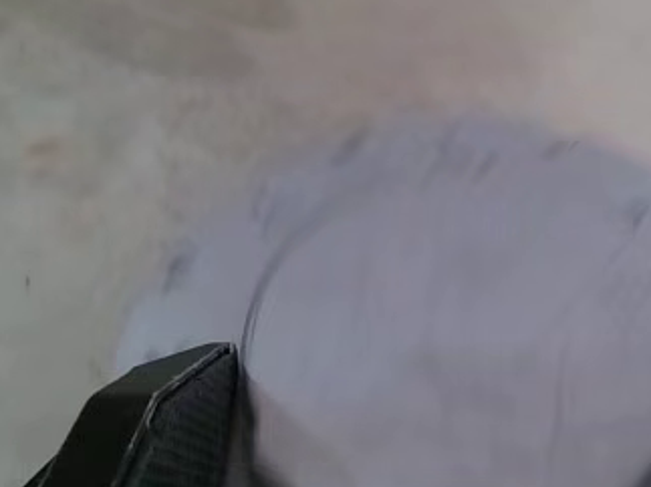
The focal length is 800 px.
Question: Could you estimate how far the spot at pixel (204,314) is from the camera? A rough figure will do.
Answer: Roughly 0.11 meters.

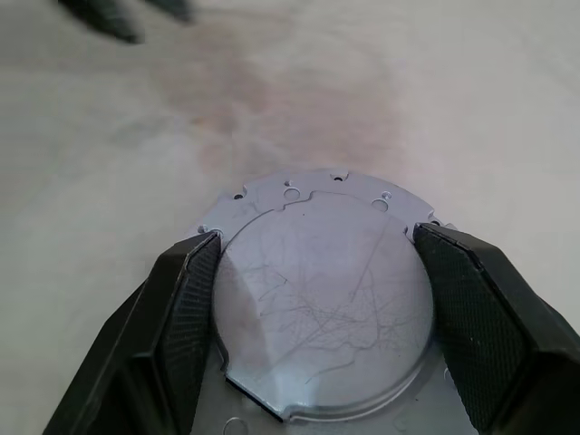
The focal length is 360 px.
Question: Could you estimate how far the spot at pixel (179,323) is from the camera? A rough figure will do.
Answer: Roughly 0.07 meters.

